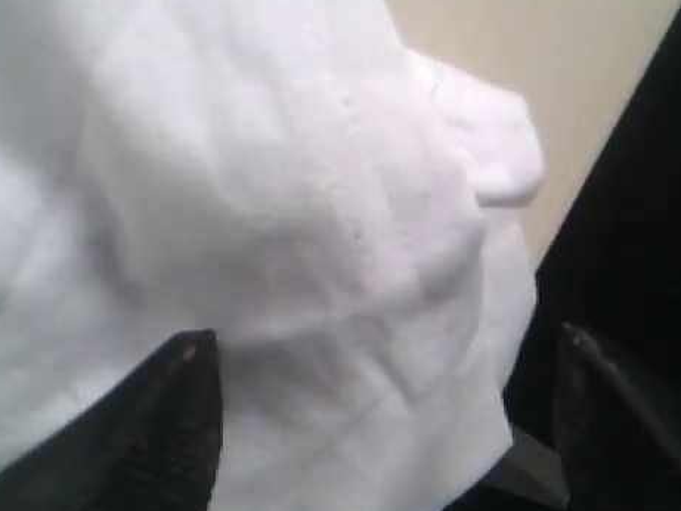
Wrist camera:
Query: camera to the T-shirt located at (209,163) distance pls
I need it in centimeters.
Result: 12.8
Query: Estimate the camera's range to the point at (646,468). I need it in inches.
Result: 3.4
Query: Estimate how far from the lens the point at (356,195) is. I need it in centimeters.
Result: 13.5
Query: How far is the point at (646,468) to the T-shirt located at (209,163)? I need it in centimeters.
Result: 8.3
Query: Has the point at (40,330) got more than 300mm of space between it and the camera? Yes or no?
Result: no
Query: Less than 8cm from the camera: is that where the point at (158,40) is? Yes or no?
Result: no
